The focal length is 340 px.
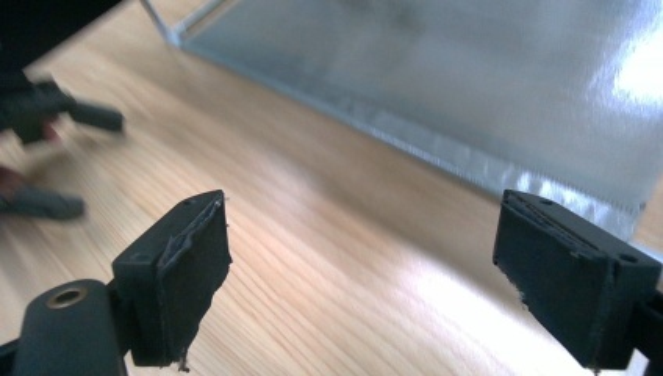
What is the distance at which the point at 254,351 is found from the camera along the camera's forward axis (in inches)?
7.78

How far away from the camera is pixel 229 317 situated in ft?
0.69

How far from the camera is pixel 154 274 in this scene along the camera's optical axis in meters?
0.06

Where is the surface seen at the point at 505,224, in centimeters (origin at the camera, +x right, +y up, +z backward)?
(4.5, -1.0, -8.7)

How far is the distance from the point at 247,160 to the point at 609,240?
244 millimetres

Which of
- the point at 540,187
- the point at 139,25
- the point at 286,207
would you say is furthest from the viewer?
the point at 139,25

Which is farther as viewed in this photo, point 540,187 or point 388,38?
point 388,38

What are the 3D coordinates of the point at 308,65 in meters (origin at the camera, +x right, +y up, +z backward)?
(-0.021, 0.114, -0.316)

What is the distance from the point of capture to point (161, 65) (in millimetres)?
378

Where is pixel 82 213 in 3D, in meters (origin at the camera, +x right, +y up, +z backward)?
(-0.176, -0.019, -0.238)

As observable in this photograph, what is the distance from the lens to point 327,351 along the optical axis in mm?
189

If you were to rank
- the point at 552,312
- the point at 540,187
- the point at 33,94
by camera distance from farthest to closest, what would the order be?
the point at 33,94 > the point at 540,187 > the point at 552,312

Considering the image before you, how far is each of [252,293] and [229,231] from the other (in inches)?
2.02

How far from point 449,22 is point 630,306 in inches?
11.79

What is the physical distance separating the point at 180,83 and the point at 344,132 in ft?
0.65

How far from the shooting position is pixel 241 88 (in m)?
0.33

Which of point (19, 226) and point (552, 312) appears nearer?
point (552, 312)

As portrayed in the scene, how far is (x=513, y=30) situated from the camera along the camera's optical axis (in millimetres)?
280

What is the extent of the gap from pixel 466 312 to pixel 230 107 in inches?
10.05

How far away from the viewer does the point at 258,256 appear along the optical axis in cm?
22.9

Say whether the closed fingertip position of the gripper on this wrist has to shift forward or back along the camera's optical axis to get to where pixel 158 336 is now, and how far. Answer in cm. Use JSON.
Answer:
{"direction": "back", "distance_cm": 4.8}

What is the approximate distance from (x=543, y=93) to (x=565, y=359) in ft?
0.57

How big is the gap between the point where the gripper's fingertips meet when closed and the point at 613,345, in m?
0.07

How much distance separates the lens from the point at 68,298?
0.201 ft

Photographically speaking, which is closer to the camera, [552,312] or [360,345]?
[552,312]

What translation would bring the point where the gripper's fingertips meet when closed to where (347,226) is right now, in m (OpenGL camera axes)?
(0.002, -0.019, -0.112)

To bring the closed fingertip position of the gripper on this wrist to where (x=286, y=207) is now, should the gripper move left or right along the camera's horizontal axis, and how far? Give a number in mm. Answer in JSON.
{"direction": "left", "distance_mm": 40}
